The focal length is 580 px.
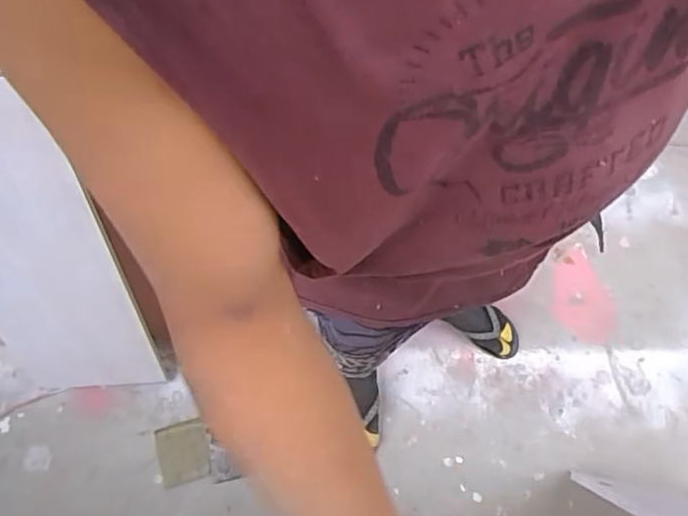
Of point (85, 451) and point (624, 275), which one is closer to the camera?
point (85, 451)

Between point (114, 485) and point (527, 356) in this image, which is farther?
point (527, 356)

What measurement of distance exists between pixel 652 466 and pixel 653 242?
0.567 metres

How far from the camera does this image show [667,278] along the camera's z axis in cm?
152.9

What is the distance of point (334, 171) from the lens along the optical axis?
11.12 inches

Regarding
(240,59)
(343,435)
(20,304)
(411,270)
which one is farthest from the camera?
(20,304)

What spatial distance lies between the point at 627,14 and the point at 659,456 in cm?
134.2

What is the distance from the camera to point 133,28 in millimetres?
188

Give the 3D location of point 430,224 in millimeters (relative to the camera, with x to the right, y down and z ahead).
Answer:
(57, -23, 387)

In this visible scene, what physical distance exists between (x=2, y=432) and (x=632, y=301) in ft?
5.070

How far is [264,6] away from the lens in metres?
0.200

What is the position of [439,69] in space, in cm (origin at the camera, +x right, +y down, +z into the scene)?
(3.9, -7.8, 23.9)

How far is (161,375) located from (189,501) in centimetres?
29.1

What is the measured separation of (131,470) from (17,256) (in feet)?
1.764

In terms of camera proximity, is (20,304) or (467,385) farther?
(467,385)

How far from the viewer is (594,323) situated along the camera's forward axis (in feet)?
4.851

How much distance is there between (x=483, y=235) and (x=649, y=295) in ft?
4.312

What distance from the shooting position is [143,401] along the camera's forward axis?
1.337 m

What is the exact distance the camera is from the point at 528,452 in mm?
1334

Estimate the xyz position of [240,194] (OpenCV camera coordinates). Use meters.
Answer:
(-0.051, -0.031, 0.280)

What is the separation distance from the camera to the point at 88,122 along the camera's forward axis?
0.225 metres

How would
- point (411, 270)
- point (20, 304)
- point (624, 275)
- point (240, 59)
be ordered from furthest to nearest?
point (624, 275) → point (20, 304) → point (411, 270) → point (240, 59)

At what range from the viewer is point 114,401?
1342 millimetres
